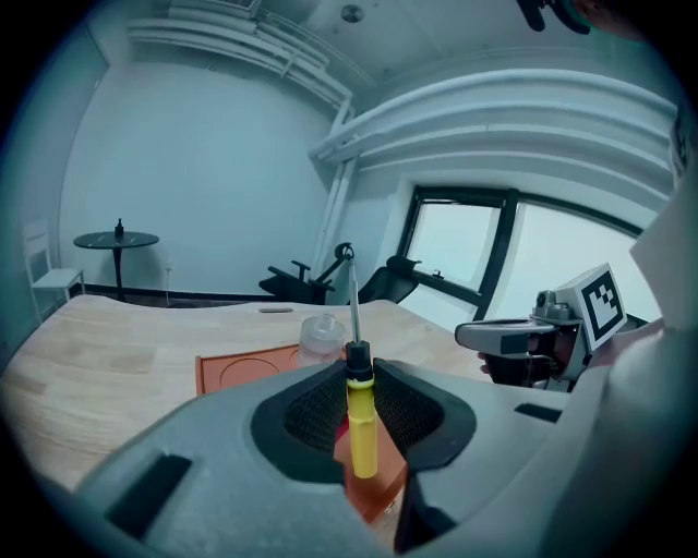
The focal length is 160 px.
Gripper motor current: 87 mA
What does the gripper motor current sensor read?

The gripper motor current reads 87 mA.

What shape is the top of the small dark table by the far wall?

Round.

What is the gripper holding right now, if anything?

It is holding a screwdriver with a yellow and black handle.

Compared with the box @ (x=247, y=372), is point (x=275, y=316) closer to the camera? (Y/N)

N

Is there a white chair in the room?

Yes, on the left.

